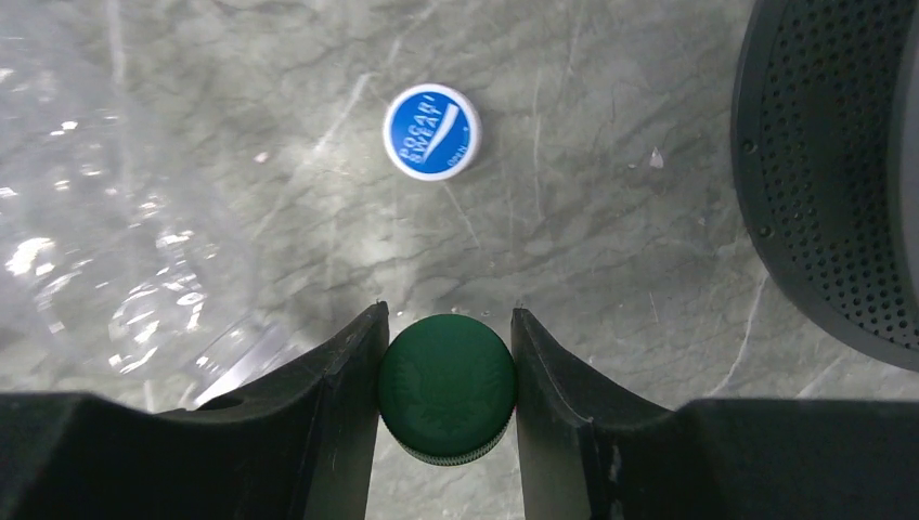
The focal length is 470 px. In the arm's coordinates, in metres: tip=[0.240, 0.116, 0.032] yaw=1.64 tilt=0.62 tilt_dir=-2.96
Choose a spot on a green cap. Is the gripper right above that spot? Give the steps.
Green cap: at (448, 376)
Spot straight below the gripper: (449, 316)
Offset right in the picture: about 0.002 m
Offset up in the picture: about -0.008 m
Picture right, in the arm's axes = (cos(yaw), sin(yaw)) = (cos(1.64), sin(1.64)) = (-0.069, 0.998)
Picture up, in the arm's axes = (-sin(yaw), cos(yaw)) = (-0.998, -0.069)
Move = offset right * picture right + offset up * picture up = 0.002 * (-0.069, 0.998) + (-0.008) * (-0.998, -0.069) = (0.008, 0.003) m
New position = tip + move = (0.240, 0.116) + (0.008, 0.003) = (0.248, 0.119) m
Distance to move = sqrt(0.008^2 + 0.003^2) = 0.009 m
Lined up (within 0.02 m)? 0.009 < 0.02, so yes
